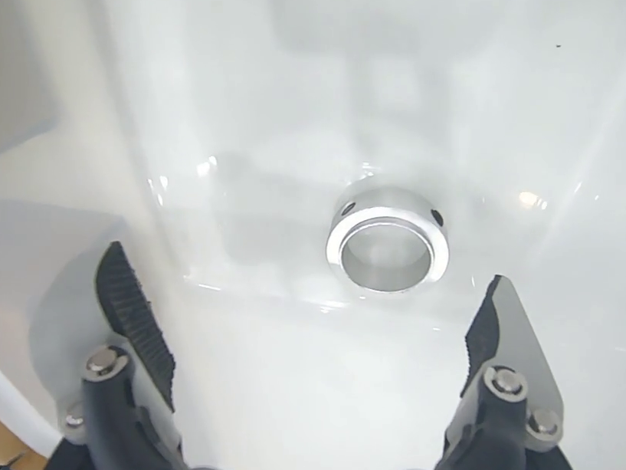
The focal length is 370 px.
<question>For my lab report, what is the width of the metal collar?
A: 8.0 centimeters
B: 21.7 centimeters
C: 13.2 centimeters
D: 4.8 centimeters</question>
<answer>D</answer>
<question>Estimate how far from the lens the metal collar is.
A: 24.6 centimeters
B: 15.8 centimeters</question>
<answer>B</answer>
